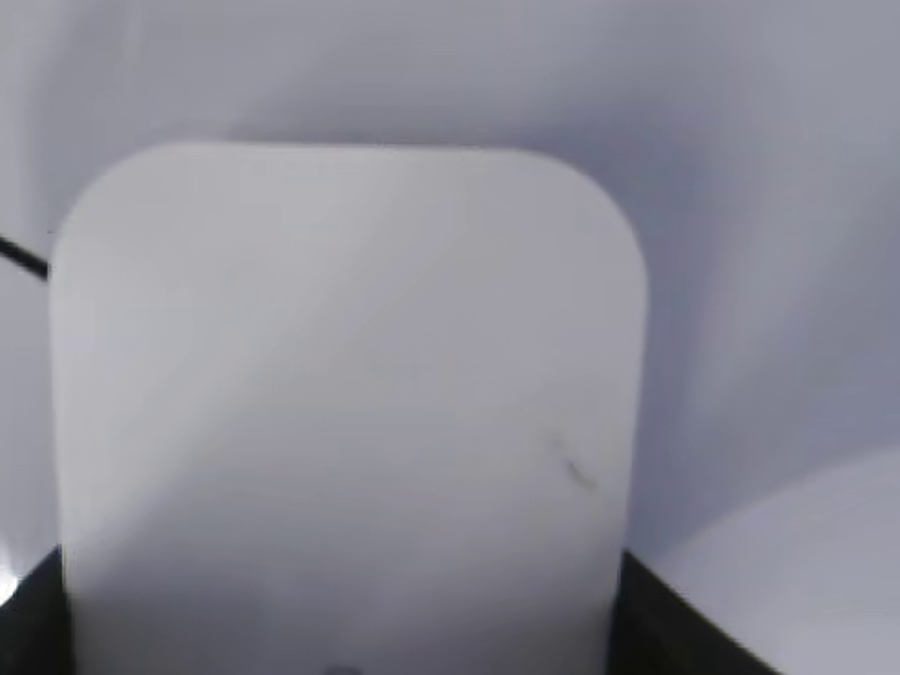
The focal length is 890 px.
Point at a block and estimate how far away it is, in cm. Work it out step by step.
Pixel: (342, 495)
Opposite edges: (59, 508), (627, 508)
Apparent size = 627 − 59 = 568 px
Real size ≈ 6.2 cm
Depth = focal length × real size ÷ apparent size = 890 × 6.2 ÷ 568 = 9.7 cm
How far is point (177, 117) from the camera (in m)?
0.12
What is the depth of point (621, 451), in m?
0.10
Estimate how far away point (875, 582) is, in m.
0.14
